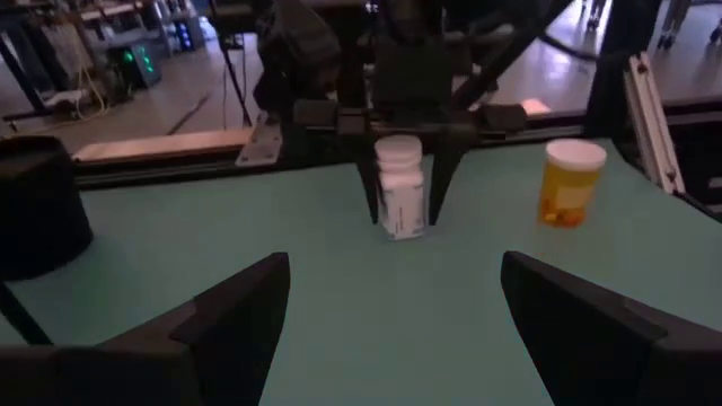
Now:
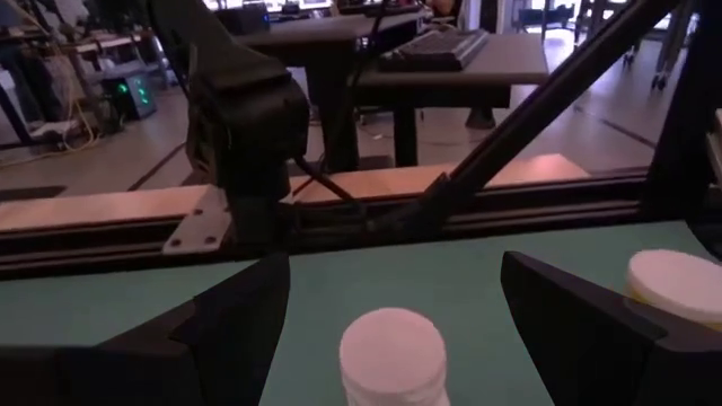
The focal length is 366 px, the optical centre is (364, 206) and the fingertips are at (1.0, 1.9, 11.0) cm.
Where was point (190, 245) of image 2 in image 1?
[255, 160]
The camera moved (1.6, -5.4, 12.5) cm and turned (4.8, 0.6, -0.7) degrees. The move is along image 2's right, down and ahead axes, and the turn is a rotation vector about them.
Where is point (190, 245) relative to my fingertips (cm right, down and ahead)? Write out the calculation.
Match in image 1: (255, 160)
Lens distortion: small
With the camera's turn undone = (255, 160) rotated by (-4.8, -0.6, 0.7) degrees = (252, 189)
Parallax in x = 252 - 190 = 62 px
Pixels from centre = 252 - 364 = -112 px
Depth = (focal length * move right - pixels from centre * move ahead) / parallax = (366 * 1.6 - (-112) * 12.5) / 62 = (585.6 - (-1400)) / 62 = 1985.6 / 62 = 32.0 cm
Right of the camera = (x - centre x) * depth / focal length = (190 - 364) * 32.0 / 366 = -15.2 cm
Down from the camera = (y - centre y) * depth / focal length = (245 - 206) * 32.0 / 366 = 3.4 cm
Offset = (right, down, depth) - fingertips = (-15.2, 3.4, 32.0) - (1.0, 1.9, 11.0) = (-16.2, 1.5, 21.0) cm
Would the fingertips close on that exact spot? no
